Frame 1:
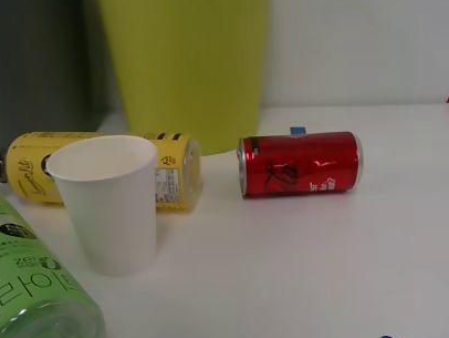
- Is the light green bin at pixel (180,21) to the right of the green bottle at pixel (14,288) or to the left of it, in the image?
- right
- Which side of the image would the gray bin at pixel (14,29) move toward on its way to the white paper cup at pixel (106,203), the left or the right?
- right
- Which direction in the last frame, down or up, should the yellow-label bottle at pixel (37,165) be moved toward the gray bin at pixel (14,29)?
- up
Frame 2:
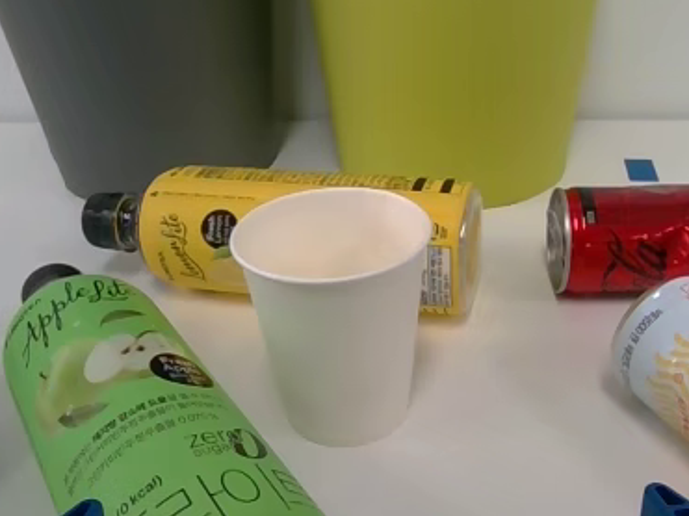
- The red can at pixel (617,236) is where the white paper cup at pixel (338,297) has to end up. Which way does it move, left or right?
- right
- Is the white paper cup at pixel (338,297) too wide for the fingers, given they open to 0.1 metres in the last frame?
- nope
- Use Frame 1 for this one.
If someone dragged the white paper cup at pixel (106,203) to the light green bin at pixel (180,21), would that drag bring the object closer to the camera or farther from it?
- farther
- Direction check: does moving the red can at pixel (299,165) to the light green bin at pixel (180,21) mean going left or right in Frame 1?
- left
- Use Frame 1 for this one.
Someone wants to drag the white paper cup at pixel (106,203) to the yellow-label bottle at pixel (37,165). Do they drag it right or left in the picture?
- left
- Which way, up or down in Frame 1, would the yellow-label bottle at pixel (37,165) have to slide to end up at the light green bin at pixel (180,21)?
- up
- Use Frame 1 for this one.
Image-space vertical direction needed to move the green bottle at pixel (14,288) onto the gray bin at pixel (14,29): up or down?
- up
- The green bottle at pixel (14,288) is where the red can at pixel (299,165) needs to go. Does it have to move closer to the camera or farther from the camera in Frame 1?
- closer
